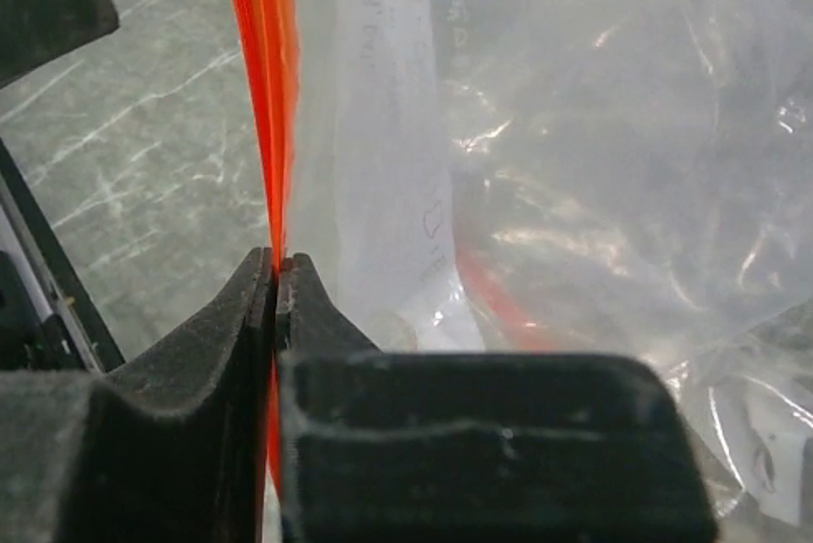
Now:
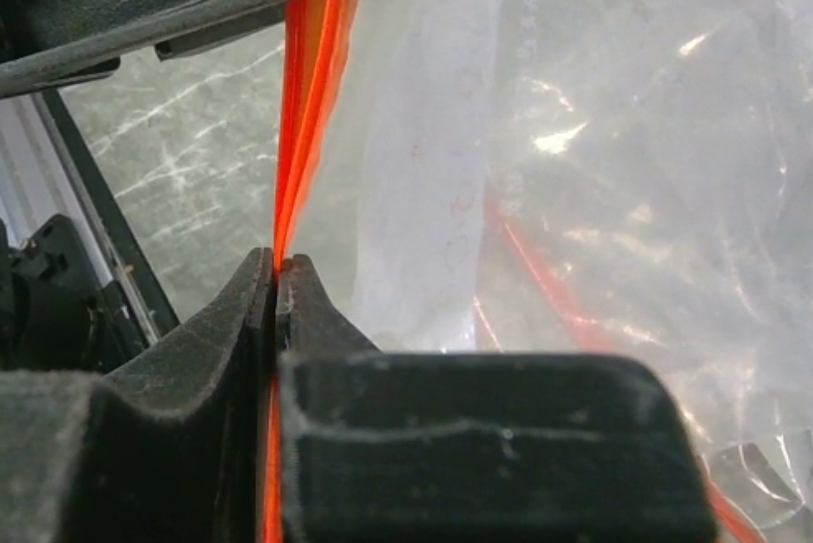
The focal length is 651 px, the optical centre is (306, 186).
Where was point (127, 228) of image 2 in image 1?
[66, 259]
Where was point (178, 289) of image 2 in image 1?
[119, 319]
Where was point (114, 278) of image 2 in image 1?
[54, 311]
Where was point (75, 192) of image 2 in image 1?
[11, 225]
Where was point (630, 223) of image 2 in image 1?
[563, 221]
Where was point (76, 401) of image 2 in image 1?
on the gripper
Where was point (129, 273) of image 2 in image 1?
[70, 305]
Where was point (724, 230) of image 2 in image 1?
[654, 222]
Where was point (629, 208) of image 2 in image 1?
[560, 206]
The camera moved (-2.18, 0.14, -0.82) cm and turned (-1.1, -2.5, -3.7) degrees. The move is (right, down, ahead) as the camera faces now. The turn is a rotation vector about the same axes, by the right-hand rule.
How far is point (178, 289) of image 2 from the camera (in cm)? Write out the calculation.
In image 1: (119, 319)
Lens distortion: small
Without the rotation = (119, 319) rotated by (1.1, 2.5, 3.7) degrees = (142, 293)
Disparity in x = 142 - 178 = -36 px
Pixels from centre = 142 - 306 = -164 px
Depth = (focal length · move right - pixels from centre · move ahead) / disparity = (651 · (-2.18) - (-164) · (-0.82)) / (-36) = (-1419.18 - 134.48) / (-36) = -1553.66 / (-36) = 43.2 cm
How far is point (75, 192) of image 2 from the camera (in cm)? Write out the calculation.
In image 1: (11, 225)
Lens distortion: small
Without the rotation = (11, 225) rotated by (1.1, 2.5, 3.7) degrees = (43, 194)
Disparity in x = 43 - 75 = -32 px
Pixels from centre = 43 - 306 = -263 px
Depth = (focal length · move right - pixels from centre · move ahead) / disparity = (651 · (-2.18) - (-263) · (-0.82)) / (-32) = (-1419.18 - 215.66) / (-32) = -1634.84 / (-32) = 51.1 cm
